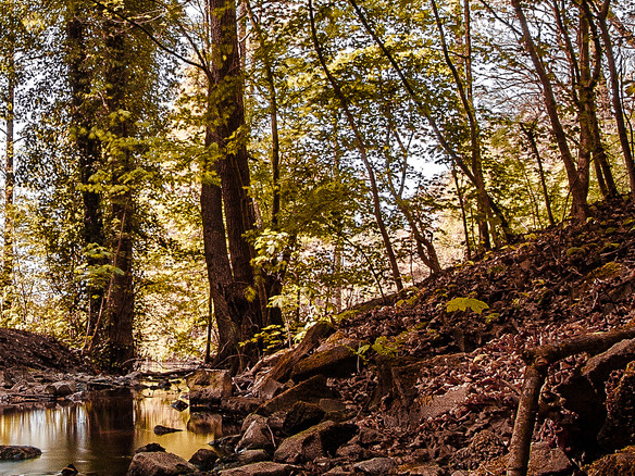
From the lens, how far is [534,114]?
16.3 m

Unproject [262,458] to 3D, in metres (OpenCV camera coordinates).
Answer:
(-0.55, 1.83, 6.51)

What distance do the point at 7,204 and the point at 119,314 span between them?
5.08m

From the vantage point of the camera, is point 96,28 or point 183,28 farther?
point 96,28

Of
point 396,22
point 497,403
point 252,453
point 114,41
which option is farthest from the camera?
point 114,41

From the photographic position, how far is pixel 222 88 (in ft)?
26.6

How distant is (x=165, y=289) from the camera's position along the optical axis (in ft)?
64.2

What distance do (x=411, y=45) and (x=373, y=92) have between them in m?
0.77

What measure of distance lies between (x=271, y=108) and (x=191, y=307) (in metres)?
11.9

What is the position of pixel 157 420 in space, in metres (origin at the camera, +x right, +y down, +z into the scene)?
(-2.40, 2.63, 10.69)

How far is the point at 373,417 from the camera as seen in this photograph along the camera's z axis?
6624 millimetres

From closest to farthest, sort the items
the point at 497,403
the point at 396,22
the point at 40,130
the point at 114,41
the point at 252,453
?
1. the point at 497,403
2. the point at 252,453
3. the point at 396,22
4. the point at 114,41
5. the point at 40,130

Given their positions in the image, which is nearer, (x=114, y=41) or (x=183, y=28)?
(x=183, y=28)

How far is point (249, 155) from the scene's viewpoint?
13.3 m

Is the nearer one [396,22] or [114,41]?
[396,22]

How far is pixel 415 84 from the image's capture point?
952 centimetres

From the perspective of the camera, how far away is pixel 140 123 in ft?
50.2

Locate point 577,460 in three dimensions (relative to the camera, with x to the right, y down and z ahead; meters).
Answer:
(1.26, 1.12, 4.49)

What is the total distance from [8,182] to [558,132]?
17262mm

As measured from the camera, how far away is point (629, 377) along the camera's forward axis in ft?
14.7

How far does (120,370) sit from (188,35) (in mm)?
11500

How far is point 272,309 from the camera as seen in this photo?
12.4m

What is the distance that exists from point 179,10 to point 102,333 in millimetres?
11045
